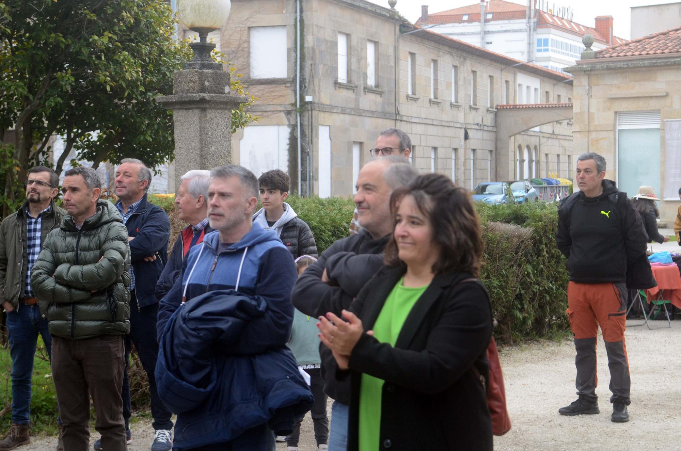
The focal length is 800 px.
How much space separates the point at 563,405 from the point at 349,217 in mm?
2683

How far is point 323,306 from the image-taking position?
3.24 meters

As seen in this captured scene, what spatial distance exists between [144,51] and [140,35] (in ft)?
1.15

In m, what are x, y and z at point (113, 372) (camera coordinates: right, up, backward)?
(-1.43, -0.93, -5.07)

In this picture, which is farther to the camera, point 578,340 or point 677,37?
point 677,37

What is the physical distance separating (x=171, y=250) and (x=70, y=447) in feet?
4.64

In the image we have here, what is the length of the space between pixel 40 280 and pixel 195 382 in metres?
1.91

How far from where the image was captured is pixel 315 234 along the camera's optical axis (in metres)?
7.51

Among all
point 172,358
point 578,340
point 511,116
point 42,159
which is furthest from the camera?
point 511,116

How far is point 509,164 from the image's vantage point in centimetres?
4647

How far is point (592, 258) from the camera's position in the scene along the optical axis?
6594mm

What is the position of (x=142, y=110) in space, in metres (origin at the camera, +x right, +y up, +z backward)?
(-2.86, 1.66, -11.61)

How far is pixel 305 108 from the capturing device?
30344mm

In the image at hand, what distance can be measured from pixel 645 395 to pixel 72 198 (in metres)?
5.38

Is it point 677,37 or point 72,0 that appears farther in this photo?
point 677,37

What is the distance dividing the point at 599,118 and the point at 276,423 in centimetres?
2500

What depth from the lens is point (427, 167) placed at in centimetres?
3859

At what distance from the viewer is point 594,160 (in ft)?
21.5

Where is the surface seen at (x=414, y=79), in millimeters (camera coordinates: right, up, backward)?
(3436, 6762, -37312)

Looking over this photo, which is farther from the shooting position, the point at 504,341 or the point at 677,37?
the point at 677,37

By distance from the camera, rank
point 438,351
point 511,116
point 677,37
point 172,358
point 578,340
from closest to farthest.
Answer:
point 438,351 → point 172,358 → point 578,340 → point 677,37 → point 511,116

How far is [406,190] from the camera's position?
113 inches

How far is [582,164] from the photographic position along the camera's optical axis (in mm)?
6520
